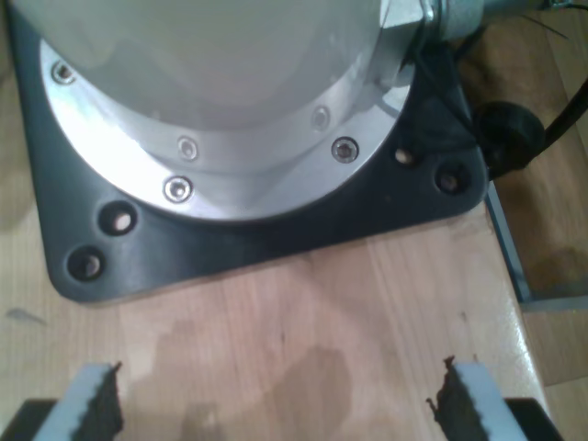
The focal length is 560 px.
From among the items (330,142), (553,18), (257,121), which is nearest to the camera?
(257,121)

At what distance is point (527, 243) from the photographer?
38.58 inches

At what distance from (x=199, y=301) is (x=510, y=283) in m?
0.105

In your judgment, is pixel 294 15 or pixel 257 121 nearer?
pixel 294 15

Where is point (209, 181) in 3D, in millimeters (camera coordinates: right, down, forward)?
(-27, -14, 178)

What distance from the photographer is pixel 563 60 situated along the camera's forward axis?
1039mm

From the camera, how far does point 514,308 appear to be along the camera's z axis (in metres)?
0.189

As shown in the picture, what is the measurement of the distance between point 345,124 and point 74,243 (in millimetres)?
97

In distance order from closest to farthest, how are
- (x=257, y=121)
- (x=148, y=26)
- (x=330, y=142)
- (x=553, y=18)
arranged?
(x=148, y=26)
(x=257, y=121)
(x=330, y=142)
(x=553, y=18)

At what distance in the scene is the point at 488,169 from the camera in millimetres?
197

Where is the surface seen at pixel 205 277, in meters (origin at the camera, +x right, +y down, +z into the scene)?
(-0.030, 0.017, 0.185)

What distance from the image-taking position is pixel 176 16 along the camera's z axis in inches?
3.88

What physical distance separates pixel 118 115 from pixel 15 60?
0.065 meters

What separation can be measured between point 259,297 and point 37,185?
0.271 ft

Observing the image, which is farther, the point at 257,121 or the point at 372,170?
the point at 372,170

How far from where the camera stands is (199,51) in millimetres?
110

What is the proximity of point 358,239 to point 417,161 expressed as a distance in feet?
0.112

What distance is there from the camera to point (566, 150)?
1008mm

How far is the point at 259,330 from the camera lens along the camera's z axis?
0.186m

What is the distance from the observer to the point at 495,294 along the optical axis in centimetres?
19.0

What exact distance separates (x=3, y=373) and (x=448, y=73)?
7.03 inches

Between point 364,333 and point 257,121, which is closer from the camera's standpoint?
point 257,121

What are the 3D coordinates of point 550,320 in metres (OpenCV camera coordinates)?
(0.436, 0.162, 0.964)
